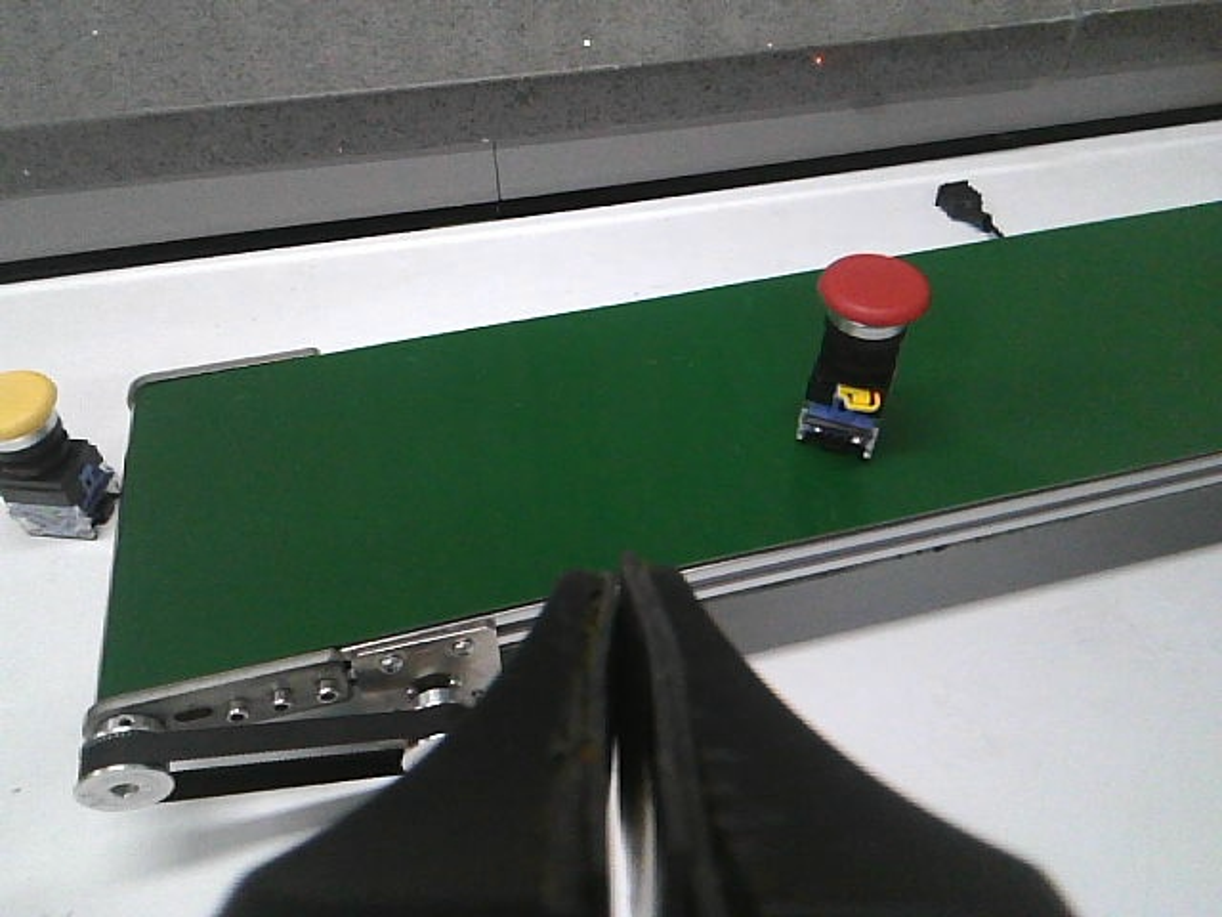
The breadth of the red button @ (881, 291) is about 3.7 centimeters.
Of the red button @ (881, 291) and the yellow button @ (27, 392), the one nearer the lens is the red button.
